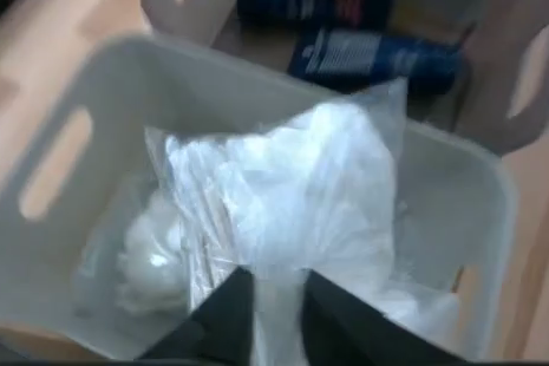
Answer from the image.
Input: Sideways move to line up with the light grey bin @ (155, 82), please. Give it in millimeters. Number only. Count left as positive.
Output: 55
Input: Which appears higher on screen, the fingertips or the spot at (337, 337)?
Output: the fingertips
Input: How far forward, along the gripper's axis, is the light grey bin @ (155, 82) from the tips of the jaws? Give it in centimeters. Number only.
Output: 11.3
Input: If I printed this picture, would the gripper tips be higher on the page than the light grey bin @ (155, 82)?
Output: no
